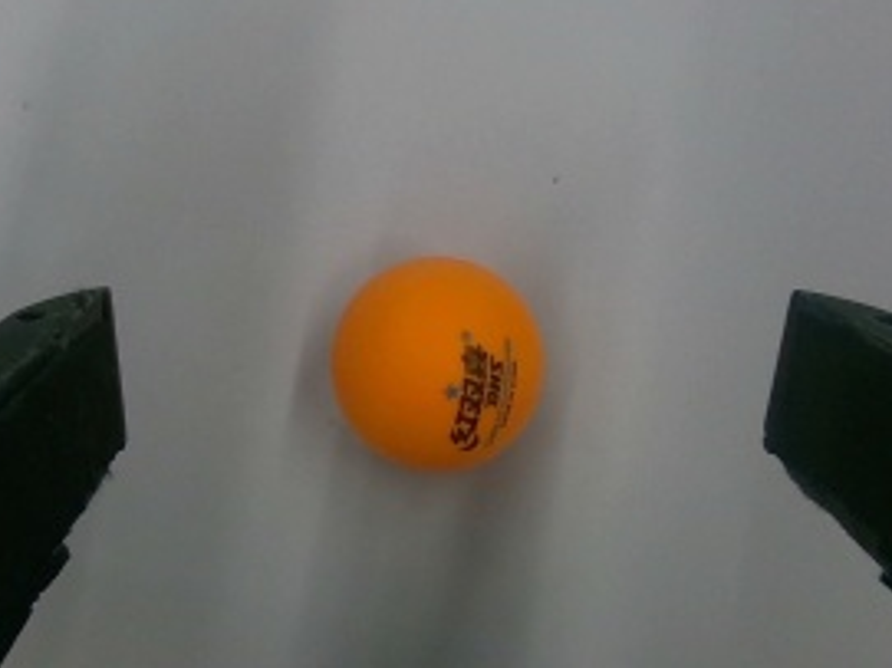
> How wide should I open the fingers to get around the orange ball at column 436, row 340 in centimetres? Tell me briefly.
Just about 3.8 cm.
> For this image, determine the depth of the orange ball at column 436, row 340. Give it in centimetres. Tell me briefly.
Depth: 12.1 cm.
